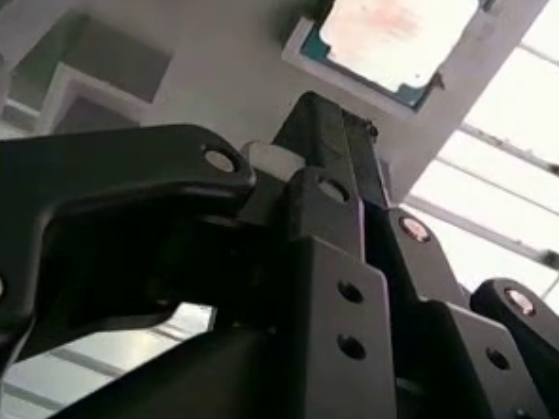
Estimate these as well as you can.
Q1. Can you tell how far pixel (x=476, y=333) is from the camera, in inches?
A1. That's 3.9 in.

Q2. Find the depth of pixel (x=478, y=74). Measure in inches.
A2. Somewhere near 10.7 in.

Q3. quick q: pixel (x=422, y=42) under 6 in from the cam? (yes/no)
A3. no

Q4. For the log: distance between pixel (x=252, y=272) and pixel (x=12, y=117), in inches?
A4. Close to 8.6 in.

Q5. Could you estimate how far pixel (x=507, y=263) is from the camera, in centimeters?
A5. Maybe 33.0 cm.

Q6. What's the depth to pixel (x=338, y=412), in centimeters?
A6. Depth: 7.5 cm.

